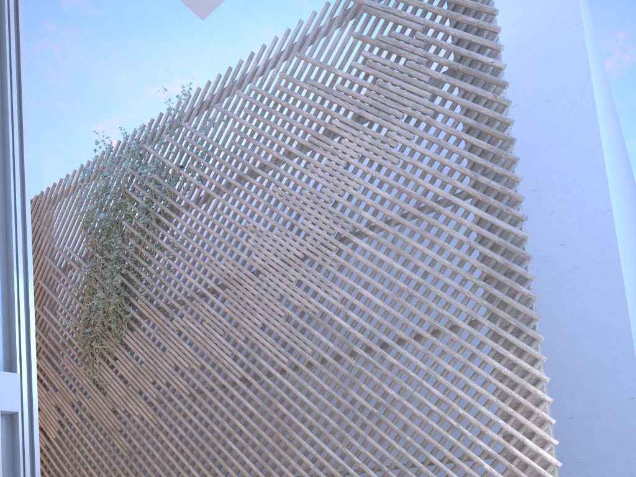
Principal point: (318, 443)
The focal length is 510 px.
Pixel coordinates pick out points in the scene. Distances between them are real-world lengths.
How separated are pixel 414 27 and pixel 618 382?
2.57 meters

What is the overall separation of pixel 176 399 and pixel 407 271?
2.05m

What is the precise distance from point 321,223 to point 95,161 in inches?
94.9

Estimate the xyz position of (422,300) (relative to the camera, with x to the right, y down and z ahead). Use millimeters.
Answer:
(620, -856, 3045)

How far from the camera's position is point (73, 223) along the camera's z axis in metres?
5.00

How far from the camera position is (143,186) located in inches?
173

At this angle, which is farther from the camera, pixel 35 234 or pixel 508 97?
pixel 35 234

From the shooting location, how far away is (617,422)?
335cm

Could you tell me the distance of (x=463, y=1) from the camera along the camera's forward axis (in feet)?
9.79

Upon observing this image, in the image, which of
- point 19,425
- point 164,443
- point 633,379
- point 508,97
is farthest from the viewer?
point 164,443

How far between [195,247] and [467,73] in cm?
227

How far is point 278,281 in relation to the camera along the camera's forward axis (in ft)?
11.8

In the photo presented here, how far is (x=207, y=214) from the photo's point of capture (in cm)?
398

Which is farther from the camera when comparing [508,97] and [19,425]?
[508,97]

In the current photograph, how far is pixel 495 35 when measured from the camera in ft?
9.63

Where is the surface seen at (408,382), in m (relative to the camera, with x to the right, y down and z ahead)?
(0.56, -0.37, 3.13)

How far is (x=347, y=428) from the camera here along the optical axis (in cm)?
333

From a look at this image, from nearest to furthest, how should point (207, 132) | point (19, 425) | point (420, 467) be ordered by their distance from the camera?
point (19, 425) → point (420, 467) → point (207, 132)

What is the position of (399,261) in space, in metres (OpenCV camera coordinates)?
(0.70, -1.56, 4.37)

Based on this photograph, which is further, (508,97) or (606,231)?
(508,97)

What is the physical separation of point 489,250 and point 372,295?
73 centimetres

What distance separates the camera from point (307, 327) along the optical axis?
3.45m

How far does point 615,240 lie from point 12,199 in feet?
11.5
